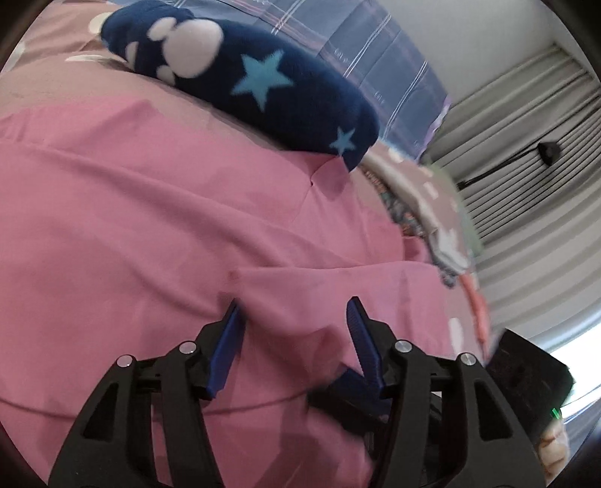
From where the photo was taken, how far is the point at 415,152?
3.303ft

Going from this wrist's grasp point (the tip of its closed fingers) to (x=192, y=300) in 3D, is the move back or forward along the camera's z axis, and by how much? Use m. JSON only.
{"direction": "back", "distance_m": 0.029}

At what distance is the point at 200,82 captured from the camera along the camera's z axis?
0.526 ft

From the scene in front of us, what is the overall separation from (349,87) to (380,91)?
30.89 inches

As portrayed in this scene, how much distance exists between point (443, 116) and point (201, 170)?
1.349 metres

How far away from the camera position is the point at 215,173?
0.144 metres

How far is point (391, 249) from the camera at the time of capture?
0.258 m

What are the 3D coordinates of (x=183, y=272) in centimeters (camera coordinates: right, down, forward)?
(-5.7, 1.4, 10.5)

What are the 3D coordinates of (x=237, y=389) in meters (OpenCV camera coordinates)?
(-0.029, 0.070, 0.094)

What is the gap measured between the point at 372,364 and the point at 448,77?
1514 mm

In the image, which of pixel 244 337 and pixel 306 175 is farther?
pixel 306 175

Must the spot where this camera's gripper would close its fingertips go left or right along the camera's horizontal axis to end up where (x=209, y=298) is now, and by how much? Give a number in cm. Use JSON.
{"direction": "left", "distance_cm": 4.4}

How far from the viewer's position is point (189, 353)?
0.071 metres

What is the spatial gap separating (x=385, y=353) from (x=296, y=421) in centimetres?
7.1

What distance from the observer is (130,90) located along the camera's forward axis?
12.1cm

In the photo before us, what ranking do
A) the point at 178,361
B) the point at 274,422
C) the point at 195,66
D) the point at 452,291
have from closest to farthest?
1. the point at 178,361
2. the point at 274,422
3. the point at 195,66
4. the point at 452,291

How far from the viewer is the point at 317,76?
0.166m

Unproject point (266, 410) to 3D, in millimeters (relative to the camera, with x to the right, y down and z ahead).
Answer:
(-16, 85, 96)

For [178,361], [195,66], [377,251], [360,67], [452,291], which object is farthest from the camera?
[360,67]

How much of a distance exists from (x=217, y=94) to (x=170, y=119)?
58mm

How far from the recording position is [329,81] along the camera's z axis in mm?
170

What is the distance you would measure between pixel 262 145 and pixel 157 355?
0.585 ft

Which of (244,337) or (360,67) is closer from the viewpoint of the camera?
(244,337)

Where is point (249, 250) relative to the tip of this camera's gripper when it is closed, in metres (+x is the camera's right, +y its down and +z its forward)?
(-0.028, -0.031, 0.004)

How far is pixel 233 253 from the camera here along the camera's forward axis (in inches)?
5.02

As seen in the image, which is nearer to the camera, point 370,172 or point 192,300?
point 192,300

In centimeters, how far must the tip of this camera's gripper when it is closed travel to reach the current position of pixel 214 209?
7.5
